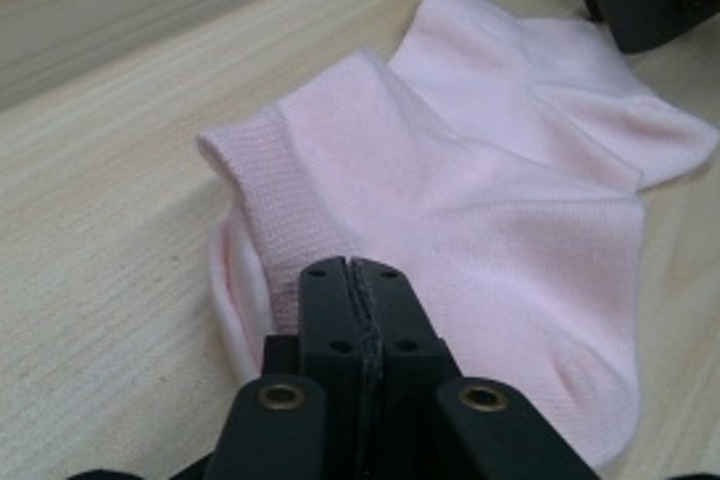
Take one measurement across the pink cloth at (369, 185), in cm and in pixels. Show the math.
Actual size ≈ 9.2 cm
Endpoints: (202, 137), (635, 261)
Size in the image = √((635 - 202)² + (261 - 137)²) = 450 px
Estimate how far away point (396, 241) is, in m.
0.117
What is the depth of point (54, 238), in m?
0.124
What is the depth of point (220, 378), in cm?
11.1
